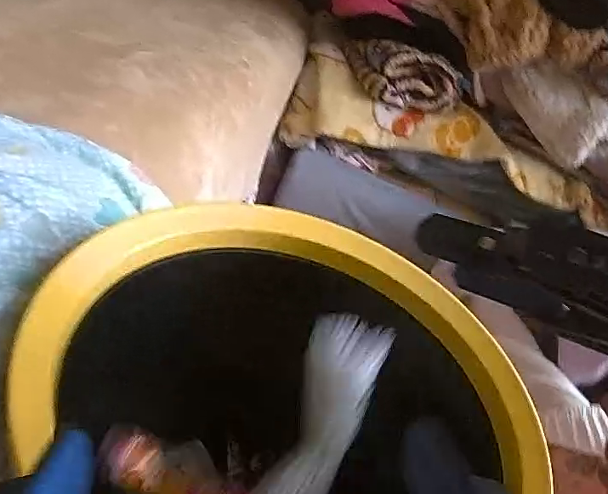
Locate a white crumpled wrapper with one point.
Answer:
(318,444)

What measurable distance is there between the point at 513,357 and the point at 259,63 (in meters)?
0.54

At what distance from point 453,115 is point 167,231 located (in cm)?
77.9

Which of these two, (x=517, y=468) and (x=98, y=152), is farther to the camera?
(x=98, y=152)

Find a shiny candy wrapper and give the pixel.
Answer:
[173, 486]

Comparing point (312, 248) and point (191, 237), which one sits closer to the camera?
point (191, 237)

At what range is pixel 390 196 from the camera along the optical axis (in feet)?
3.19

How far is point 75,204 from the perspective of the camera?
12.00 inches

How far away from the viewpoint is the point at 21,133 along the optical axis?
0.34 meters

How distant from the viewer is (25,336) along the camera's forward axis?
185mm

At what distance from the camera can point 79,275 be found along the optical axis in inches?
8.90

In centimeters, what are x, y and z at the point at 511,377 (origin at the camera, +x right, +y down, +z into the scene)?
(12.4, 7.4, 28.6)

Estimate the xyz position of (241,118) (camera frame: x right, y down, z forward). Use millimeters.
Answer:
(-75, -160, 634)

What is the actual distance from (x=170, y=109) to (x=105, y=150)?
0.419 feet

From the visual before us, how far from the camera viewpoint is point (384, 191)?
3.180 ft

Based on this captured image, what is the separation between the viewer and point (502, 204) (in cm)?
97.4

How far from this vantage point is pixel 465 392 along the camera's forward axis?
11.65 inches

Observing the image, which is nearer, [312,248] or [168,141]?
[312,248]

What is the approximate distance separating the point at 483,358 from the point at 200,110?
38.1cm
